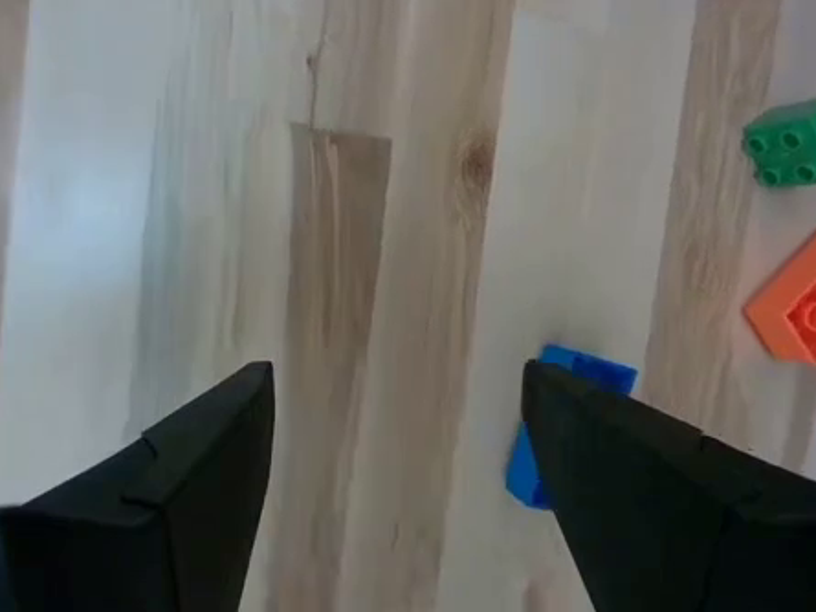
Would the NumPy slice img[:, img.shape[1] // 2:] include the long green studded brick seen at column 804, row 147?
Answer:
Yes
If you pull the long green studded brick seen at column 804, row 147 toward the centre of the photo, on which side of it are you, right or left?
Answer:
Left
